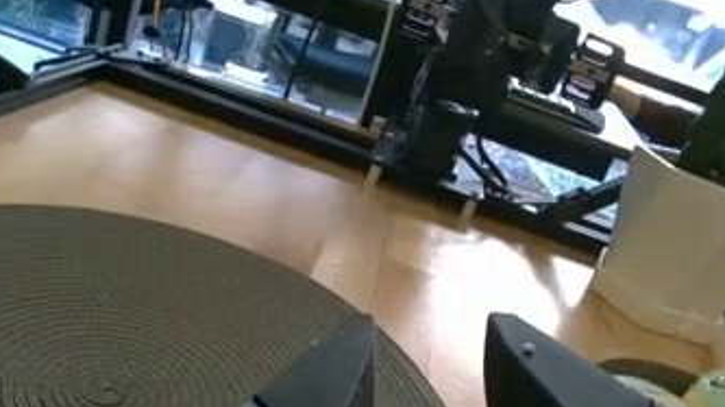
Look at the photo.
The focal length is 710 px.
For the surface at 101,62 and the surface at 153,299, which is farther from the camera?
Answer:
the surface at 101,62
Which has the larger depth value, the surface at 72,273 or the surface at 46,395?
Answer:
the surface at 72,273
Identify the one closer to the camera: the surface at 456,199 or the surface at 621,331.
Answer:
the surface at 621,331
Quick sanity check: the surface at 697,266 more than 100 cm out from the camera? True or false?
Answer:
false
